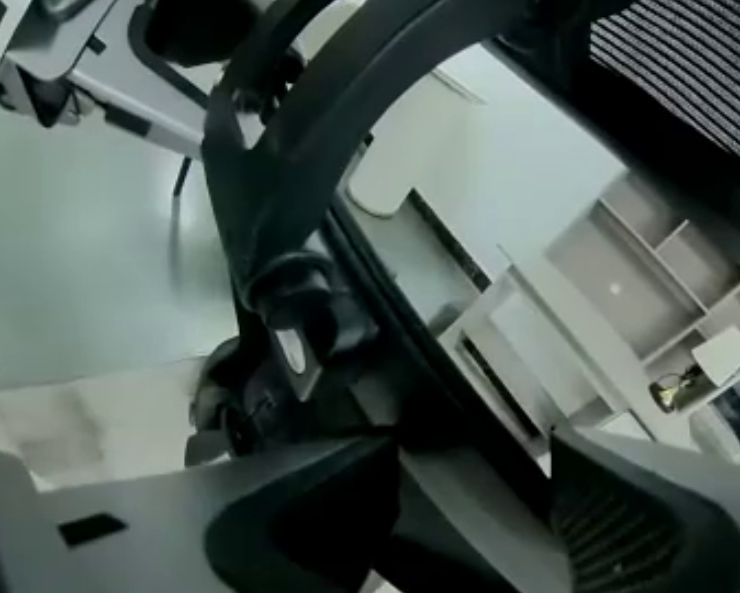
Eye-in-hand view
Input: camera to the point at [475, 163] distance pls
[meters] A rough figure will do.
Output: 1.51
Input: Could you estimate how far the point at [534, 185] is from the camera, in meters? A rough figure will do.
Output: 1.29
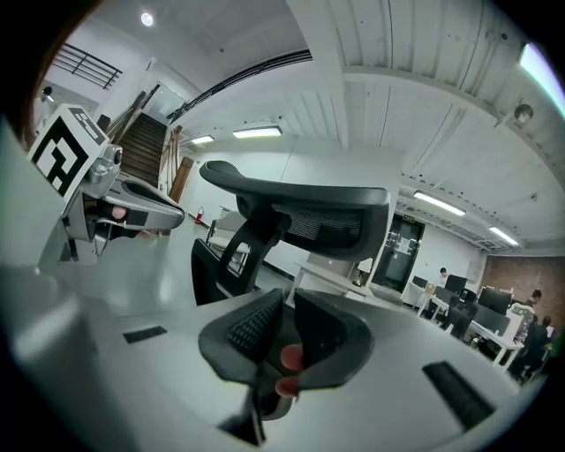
Input: camera to the point at [403, 224] distance pls
[meters] A rough figure will do.
Output: 3.49
Input: Could you estimate how far the point at [355, 266] is from the camera, in meters? A rough figure will do.
Output: 1.61
